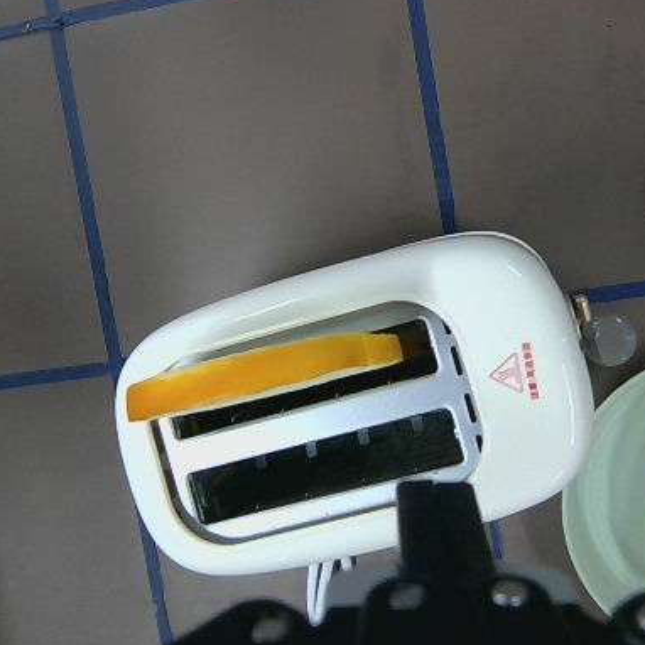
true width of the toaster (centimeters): 13.1
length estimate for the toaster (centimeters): 22.0
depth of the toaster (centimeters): 39.7
